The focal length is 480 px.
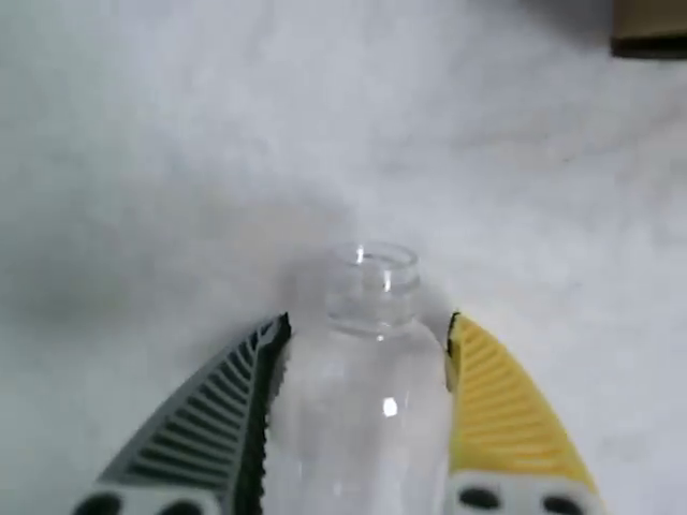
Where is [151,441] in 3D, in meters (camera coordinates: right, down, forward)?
(-0.034, 0.032, 0.086)

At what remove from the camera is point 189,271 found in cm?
12.9

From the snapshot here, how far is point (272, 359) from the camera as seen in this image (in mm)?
115

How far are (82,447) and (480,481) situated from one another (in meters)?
0.122

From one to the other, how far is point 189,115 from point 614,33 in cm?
10.0

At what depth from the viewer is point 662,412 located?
14.1 cm

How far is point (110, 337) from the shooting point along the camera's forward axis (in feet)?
0.441

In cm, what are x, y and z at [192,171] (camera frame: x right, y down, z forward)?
(-3.8, -2.2, 12.1)

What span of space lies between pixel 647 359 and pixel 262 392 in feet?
0.354

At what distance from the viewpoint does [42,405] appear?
0.140 meters

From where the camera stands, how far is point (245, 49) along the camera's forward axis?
0.113 meters

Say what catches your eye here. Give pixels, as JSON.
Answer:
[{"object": "uncapped bottle", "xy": [365, 408]}]

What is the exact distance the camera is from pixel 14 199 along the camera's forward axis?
0.123 m

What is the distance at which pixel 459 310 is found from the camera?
132 millimetres
